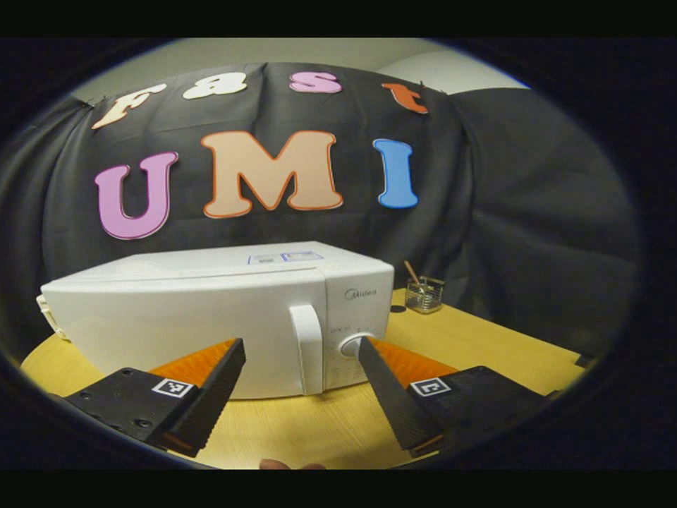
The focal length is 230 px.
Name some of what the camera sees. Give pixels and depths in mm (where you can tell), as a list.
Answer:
- round wooden table (486,353)
- white microwave (190,324): 163 mm
- jar (424,293): 555 mm

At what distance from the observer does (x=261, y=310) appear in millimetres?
185

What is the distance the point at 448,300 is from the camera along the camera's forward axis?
0.824 metres

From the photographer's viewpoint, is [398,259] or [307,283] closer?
[307,283]

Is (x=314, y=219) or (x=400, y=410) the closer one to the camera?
(x=400, y=410)

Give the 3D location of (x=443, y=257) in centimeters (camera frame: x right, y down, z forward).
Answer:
(39.5, 1.1, 78.0)

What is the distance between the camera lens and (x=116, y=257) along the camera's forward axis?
0.389 m

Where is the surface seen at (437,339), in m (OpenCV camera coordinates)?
(0.219, 0.201, 0.419)

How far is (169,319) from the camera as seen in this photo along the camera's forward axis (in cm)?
15.4

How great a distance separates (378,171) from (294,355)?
0.607m

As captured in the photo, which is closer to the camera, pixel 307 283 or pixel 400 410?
pixel 400 410

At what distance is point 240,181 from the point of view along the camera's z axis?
497mm

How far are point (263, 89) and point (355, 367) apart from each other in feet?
2.455

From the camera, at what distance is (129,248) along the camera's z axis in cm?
40.4

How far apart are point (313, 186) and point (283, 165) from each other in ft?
0.333

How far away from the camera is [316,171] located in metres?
0.563

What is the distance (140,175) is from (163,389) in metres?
0.626

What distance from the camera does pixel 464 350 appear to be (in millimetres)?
358
